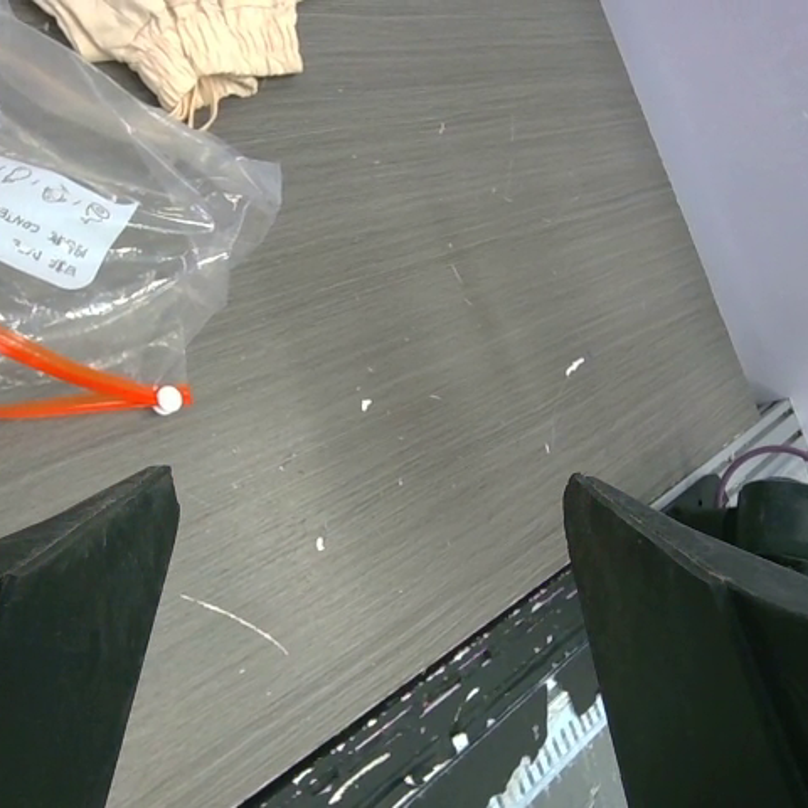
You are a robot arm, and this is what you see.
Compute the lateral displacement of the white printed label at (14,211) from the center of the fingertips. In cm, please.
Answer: left: 16cm
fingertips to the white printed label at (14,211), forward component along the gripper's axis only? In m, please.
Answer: 0.17m
